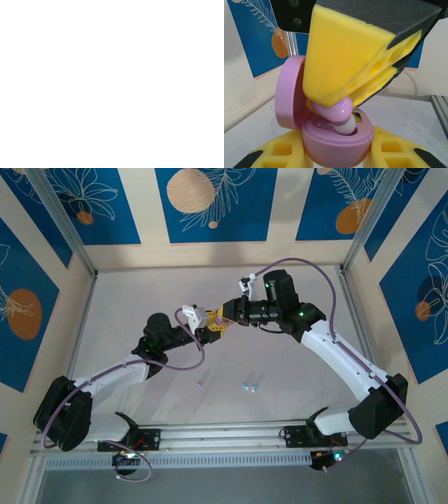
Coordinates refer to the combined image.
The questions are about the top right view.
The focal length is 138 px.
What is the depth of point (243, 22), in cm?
52.4
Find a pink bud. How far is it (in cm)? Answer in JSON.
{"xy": [335, 111], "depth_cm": 5.7}
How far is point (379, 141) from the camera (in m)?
0.067
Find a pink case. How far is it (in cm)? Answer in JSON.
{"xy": [336, 143], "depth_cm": 6.0}
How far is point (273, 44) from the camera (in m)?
0.671
